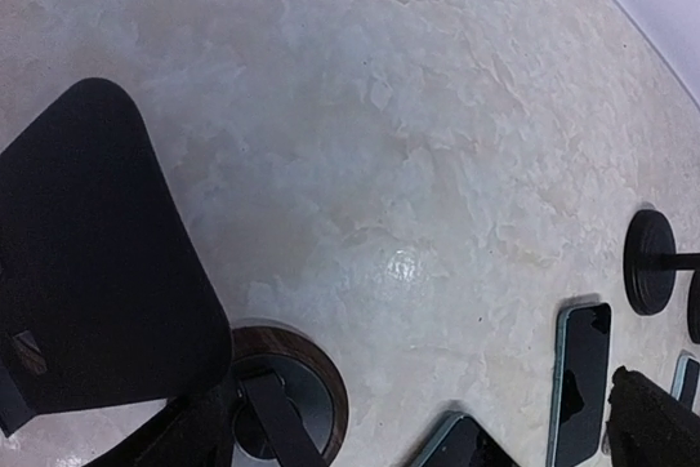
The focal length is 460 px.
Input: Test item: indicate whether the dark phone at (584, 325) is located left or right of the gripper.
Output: Right
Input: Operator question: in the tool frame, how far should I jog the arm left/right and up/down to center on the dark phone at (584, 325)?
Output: Right: 0.140 metres / down: 0.168 metres
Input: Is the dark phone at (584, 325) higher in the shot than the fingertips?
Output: Yes
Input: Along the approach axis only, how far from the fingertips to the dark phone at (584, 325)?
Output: Approximately 0.192 metres
